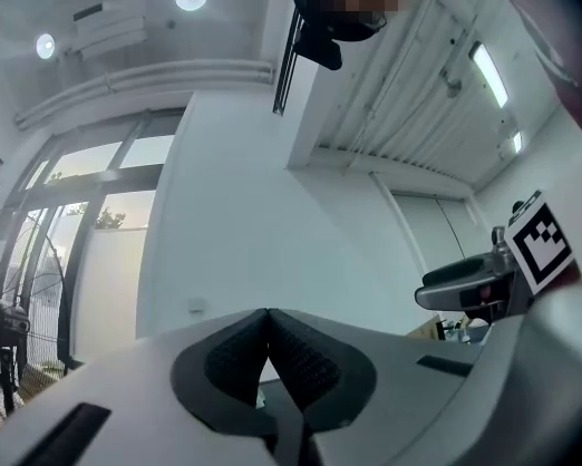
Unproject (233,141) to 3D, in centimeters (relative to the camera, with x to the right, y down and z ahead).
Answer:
(-65.7, -109.9, 176.1)

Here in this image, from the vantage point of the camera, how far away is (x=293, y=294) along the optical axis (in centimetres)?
117.0

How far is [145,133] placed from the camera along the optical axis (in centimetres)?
197.9

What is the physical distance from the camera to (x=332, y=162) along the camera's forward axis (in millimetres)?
1944

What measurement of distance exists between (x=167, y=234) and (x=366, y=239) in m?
1.761

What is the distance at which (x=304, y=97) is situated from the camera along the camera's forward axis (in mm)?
1158

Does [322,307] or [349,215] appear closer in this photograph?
[322,307]

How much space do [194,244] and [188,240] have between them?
0.196ft

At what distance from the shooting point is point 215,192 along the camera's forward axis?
136.1 cm

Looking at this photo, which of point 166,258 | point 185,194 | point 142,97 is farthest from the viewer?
point 142,97

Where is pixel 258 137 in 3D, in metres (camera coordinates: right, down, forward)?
(-0.387, -1.202, 1.909)

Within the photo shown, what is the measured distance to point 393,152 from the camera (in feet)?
7.647

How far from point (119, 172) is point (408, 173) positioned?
4225mm

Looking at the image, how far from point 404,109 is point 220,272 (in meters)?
2.724

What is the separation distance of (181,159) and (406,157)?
3317mm

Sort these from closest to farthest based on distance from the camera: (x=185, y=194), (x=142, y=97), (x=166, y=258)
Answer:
(x=166, y=258)
(x=185, y=194)
(x=142, y=97)

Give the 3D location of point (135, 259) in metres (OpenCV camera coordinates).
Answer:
(-1.444, 0.263, 1.181)

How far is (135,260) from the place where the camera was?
3.860ft

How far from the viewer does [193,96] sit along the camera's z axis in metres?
2.154

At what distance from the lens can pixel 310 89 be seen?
1.059 metres

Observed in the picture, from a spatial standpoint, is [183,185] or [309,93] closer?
[309,93]

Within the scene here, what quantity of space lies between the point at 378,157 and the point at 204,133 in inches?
97.89

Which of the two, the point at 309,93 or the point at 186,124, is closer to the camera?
the point at 309,93
